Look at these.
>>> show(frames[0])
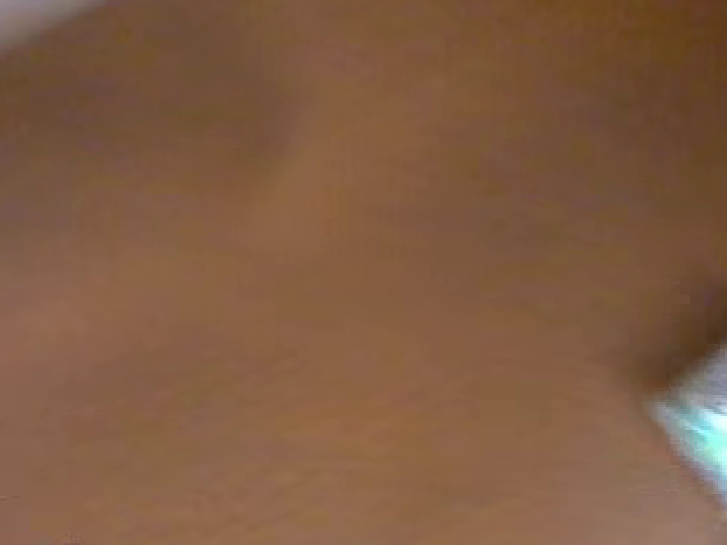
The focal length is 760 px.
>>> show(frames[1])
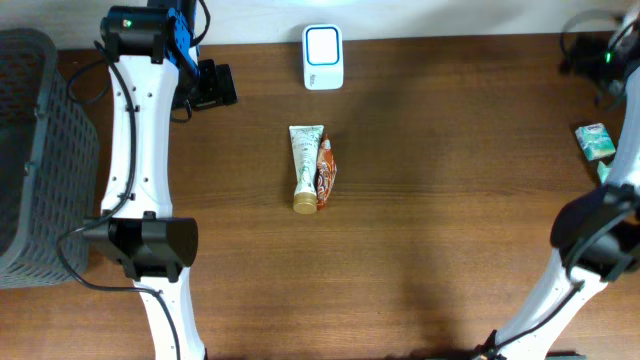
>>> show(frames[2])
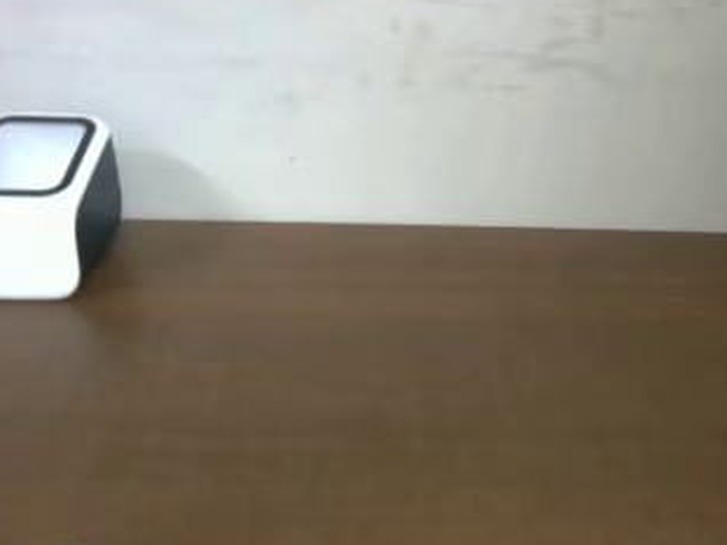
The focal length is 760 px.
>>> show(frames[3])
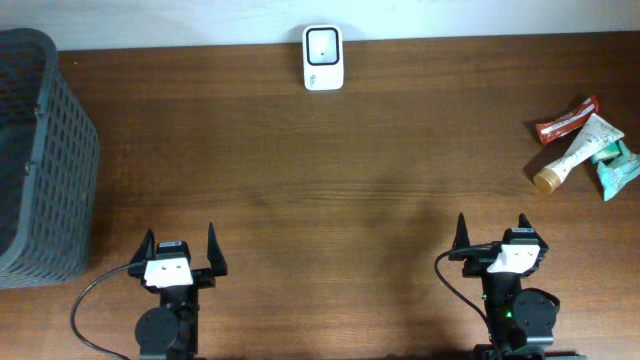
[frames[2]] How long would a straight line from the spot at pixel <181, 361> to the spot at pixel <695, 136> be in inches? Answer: 16.5
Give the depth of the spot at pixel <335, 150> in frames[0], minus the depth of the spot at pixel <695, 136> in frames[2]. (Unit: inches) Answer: -9.8
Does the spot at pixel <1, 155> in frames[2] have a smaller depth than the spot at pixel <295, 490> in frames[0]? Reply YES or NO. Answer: NO
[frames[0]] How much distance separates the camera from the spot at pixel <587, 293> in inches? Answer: 11.6
